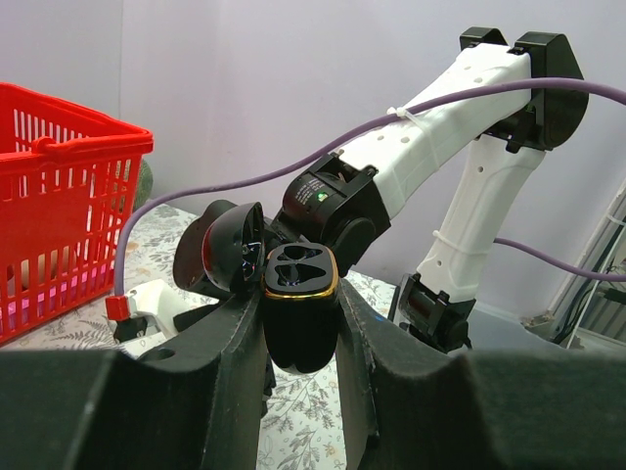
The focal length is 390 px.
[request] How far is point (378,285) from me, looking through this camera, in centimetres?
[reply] 76.5 centimetres
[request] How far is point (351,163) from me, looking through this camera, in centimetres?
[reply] 32.0 centimetres
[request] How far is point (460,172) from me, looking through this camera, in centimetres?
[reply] 71.6 centimetres
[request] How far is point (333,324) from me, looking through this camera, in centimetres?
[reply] 12.1 centimetres
